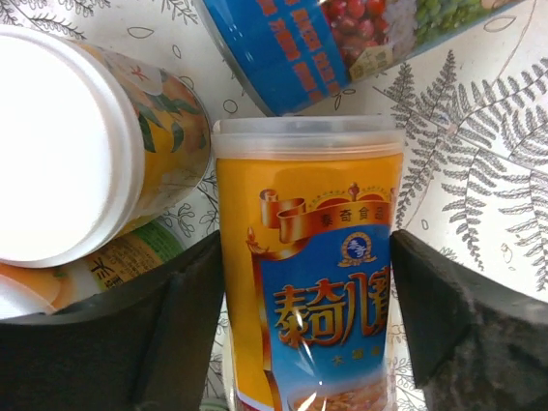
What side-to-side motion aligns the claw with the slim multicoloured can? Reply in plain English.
Roughly 1.5 centimetres to the right for the slim multicoloured can.
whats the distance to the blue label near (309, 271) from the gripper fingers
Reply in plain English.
It's 4.2 centimetres.
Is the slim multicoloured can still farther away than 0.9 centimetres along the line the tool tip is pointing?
Yes.
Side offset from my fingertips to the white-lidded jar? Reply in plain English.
Approximately 6.3 centimetres to the left.
